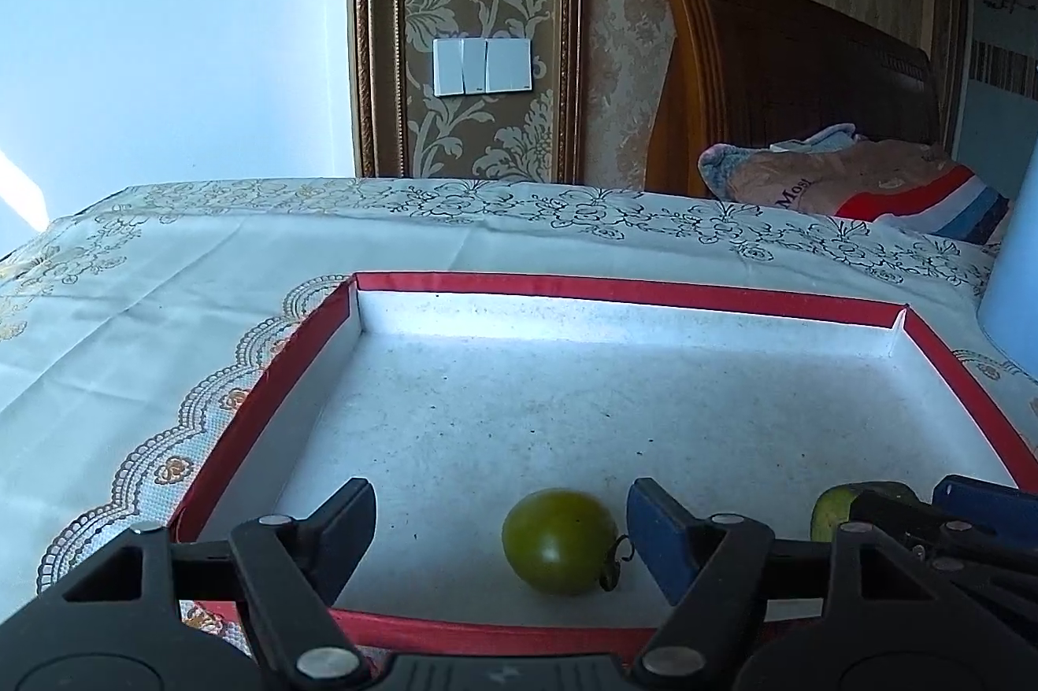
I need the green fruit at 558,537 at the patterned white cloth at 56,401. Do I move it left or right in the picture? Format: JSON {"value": "left"}
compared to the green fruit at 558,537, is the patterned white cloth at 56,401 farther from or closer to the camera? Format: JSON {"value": "farther"}
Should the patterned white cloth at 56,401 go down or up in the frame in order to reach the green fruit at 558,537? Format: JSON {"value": "down"}
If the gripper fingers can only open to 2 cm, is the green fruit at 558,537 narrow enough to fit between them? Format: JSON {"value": false}
